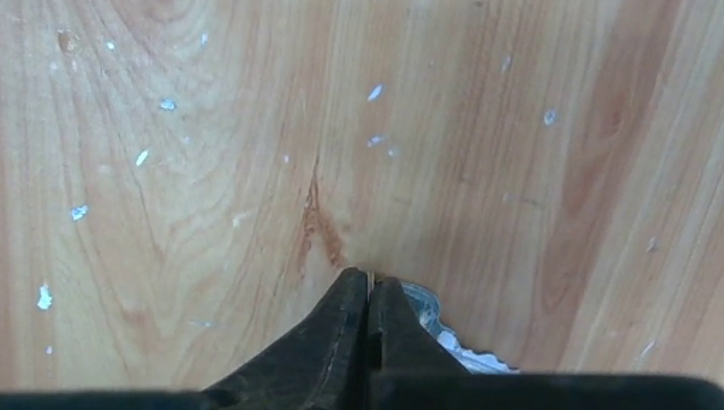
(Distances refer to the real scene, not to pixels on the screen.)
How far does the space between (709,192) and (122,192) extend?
0.141m

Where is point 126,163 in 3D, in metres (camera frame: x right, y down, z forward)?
(-0.053, -0.009, 0.140)

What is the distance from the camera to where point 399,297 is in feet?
0.406

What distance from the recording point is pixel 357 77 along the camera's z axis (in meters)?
0.133

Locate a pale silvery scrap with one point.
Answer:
(444, 337)

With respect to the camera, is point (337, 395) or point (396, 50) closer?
point (337, 395)

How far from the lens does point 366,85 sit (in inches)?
5.26

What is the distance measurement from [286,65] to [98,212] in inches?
2.23

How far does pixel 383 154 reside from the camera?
14.0cm

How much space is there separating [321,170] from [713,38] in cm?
9.3

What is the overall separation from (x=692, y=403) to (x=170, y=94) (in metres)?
0.122

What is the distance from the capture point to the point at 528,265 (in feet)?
0.500

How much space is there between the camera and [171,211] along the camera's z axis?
14.5 centimetres

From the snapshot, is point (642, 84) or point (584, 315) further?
point (584, 315)

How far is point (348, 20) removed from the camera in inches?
5.05

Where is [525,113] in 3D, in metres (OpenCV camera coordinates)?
(0.037, -0.021, 0.137)

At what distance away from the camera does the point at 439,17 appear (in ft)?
0.421

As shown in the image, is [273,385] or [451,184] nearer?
[273,385]
